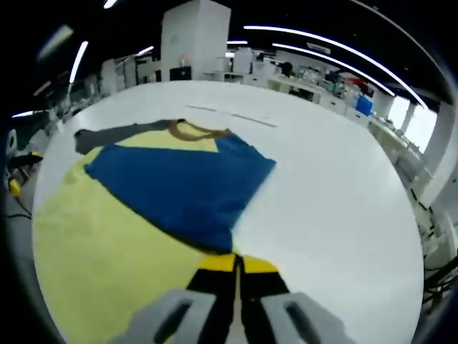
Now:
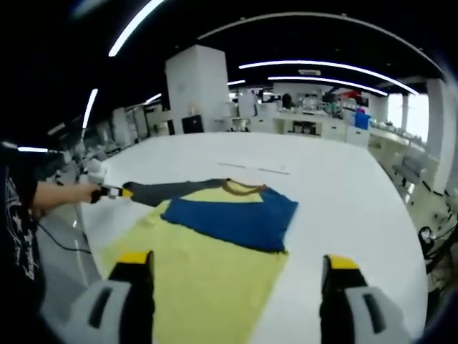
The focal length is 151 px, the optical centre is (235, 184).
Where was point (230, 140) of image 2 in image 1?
[211, 88]
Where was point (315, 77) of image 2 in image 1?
[324, 54]
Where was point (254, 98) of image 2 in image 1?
[252, 57]
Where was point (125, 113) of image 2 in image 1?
[115, 65]
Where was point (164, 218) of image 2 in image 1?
[87, 170]
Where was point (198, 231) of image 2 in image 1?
[111, 192]
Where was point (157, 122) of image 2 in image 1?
[147, 74]
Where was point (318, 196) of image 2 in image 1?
[312, 162]
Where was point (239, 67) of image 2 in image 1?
[243, 26]
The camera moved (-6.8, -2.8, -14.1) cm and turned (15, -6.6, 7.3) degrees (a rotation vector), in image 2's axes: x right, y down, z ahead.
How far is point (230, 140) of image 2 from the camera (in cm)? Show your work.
In image 1: (211, 88)
Lens distortion: too large to triangulate
Estimated depth ≈ 98.0 cm
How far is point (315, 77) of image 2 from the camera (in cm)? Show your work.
In image 1: (324, 54)
Lens distortion: too large to triangulate
Estimated depth ≈ 435.7 cm
